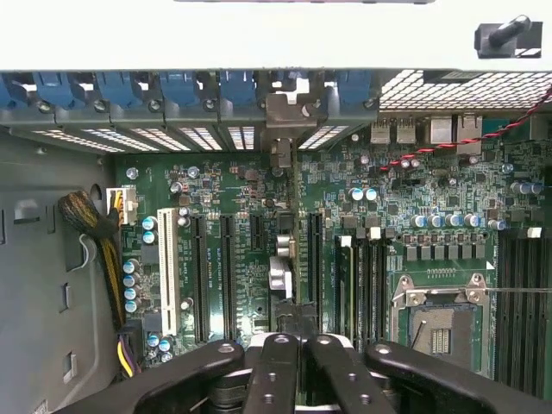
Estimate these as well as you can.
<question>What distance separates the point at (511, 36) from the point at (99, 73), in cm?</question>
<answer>About 12.0 centimetres</answer>
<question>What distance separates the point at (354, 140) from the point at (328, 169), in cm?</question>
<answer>About 2.7 centimetres</answer>
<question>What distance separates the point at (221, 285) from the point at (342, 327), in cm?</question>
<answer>About 9.3 centimetres</answer>
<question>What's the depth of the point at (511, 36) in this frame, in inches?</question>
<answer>About 3.5 inches</answer>
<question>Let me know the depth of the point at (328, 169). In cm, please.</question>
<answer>About 24.1 centimetres</answer>
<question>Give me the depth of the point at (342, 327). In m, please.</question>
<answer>About 0.245 metres</answer>
